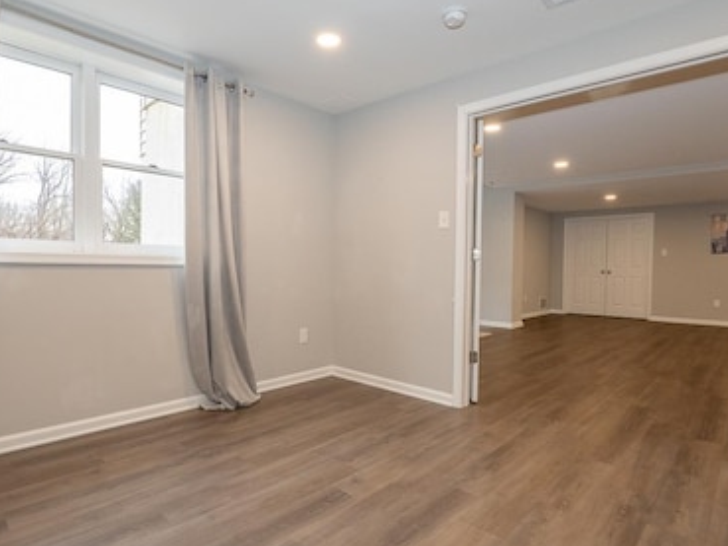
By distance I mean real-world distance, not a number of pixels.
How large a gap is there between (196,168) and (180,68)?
2.24 feet

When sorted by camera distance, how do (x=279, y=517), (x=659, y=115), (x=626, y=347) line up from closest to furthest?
(x=279, y=517)
(x=659, y=115)
(x=626, y=347)

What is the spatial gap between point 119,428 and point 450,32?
321 centimetres

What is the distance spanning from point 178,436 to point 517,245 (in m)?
6.76

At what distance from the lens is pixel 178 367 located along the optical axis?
3057mm

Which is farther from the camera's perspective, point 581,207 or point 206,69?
point 581,207

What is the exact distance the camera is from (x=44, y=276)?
2.46 metres

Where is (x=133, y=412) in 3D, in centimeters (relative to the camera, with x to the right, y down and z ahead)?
(-154, 93, 282)

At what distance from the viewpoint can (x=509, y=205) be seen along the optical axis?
25.6 ft

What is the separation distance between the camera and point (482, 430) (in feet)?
9.33

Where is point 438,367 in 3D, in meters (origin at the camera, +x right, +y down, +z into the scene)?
(0.56, 0.74, 3.42)

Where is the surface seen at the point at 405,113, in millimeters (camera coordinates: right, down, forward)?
(319, -1288, 3642)

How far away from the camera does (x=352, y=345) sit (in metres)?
4.01

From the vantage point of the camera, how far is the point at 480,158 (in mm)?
3377

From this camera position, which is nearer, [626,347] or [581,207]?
[626,347]

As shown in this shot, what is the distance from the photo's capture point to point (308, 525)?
69.1 inches

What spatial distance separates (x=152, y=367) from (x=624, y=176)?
6.68 m

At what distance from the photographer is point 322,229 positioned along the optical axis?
4053mm

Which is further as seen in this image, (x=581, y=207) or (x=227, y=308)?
(x=581, y=207)

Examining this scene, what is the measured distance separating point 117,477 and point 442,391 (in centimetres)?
223

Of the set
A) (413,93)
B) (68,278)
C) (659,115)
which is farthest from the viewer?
(659,115)

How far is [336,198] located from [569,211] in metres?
7.47

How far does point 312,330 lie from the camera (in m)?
3.98
